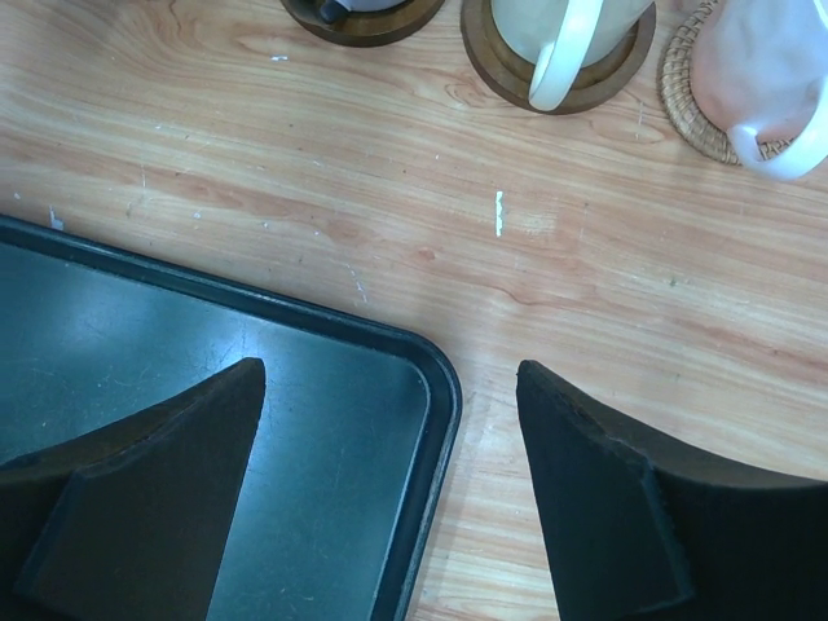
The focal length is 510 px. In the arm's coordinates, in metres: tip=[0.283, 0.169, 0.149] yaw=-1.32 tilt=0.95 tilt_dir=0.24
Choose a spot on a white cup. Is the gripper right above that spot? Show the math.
White cup: pixel (562, 35)
Where the gripper would land: (394, 362)
Gap right in the image ≈ 0.070 m
Gap up in the image ≈ 0.137 m
Image right, in the arm's axes = (cos(yaw), sin(yaw)) = (cos(-1.32), sin(-1.32)) = (0.248, -0.969)
Image up, in the arm's axes = (-sin(yaw), cos(yaw)) = (0.969, 0.248)
Move = gap right · image right + gap up · image up = 0.070 · (0.248, -0.969) + 0.137 · (0.969, 0.248) = (0.150, -0.034) m
Target = tip + move = (0.283, 0.169) + (0.150, -0.034) = (0.433, 0.135) m
Length of the move = √(0.150² + (-0.034)²) = 0.154 m
Lined up (within 0.02 m)? 0.154 ≥ 0.02, so no
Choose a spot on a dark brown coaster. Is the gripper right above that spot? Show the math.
Dark brown coaster: pixel (507, 74)
Where the gripper would land: (394, 362)
Gap right in the image ≈ 0.064 m
Gap up in the image ≈ 0.161 m
Image right, in the arm's axes = (cos(yaw), sin(yaw)) = (cos(-1.32), sin(-1.32)) = (0.248, -0.969)
Image up, in the arm's axes = (-sin(yaw), cos(yaw)) = (0.969, 0.248)
Move = gap right · image right + gap up · image up = 0.064 · (0.248, -0.969) + 0.161 · (0.969, 0.248) = (0.172, -0.022) m
Target = tip + move = (0.283, 0.169) + (0.172, -0.022) = (0.455, 0.147) m
Length of the move = √(0.172² + (-0.022)²) = 0.173 m
Lined up (within 0.02 m)? 0.173 ≥ 0.02, so no
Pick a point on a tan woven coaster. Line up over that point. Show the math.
Tan woven coaster: pixel (688, 119)
Where the gripper would land: (394, 362)
Gap right in the image ≈ 0.169 m
Gap up in the image ≈ 0.138 m
Image right, in the arm's axes = (cos(yaw), sin(yaw)) = (cos(-1.32), sin(-1.32)) = (0.248, -0.969)
Image up, in the arm's axes = (-sin(yaw), cos(yaw)) = (0.969, 0.248)
Move = gap right · image right + gap up · image up = 0.169 · (0.248, -0.969) + 0.138 · (0.969, 0.248) = (0.176, -0.130) m
Target = tip + move = (0.283, 0.169) + (0.176, -0.130) = (0.459, 0.039) m
Length of the move = √(0.176² + (-0.130)²) = 0.219 m
Lined up to begin with (within 0.02 m)? 0.219 ≥ 0.02, so no
